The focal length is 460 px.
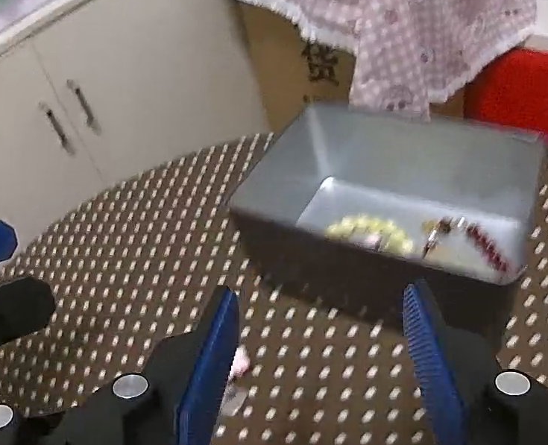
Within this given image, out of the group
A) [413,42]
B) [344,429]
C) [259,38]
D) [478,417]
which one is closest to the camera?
[478,417]

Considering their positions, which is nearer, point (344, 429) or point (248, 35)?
point (344, 429)

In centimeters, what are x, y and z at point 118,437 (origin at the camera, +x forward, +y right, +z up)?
(6.8, -2.6, -3.6)

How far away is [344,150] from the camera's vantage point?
11.24 inches

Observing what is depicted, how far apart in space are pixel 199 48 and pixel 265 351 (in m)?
0.91

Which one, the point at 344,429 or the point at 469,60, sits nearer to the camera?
the point at 344,429

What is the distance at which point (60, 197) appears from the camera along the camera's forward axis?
2.807 feet

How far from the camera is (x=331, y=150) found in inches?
11.48

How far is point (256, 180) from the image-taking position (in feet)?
0.80

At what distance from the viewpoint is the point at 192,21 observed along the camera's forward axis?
3.135 feet

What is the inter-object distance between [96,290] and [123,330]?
4.5 cm

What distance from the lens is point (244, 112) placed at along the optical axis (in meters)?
1.20

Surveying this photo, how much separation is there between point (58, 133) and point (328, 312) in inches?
29.15

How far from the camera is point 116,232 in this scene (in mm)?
337

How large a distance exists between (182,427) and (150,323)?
0.675ft

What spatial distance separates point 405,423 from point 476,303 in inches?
2.62

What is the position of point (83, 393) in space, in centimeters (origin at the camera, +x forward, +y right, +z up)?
(24.4, -11.4, -10.2)

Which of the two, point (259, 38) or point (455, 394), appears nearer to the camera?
point (455, 394)

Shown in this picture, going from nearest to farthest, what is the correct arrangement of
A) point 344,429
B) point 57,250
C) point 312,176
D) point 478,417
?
point 478,417
point 344,429
point 312,176
point 57,250

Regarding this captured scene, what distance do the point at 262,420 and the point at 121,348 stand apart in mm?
102

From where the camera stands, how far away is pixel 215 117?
3.688 feet

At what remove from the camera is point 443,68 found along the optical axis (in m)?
0.88

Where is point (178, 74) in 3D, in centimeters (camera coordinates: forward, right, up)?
(98.6, -21.9, 32.9)
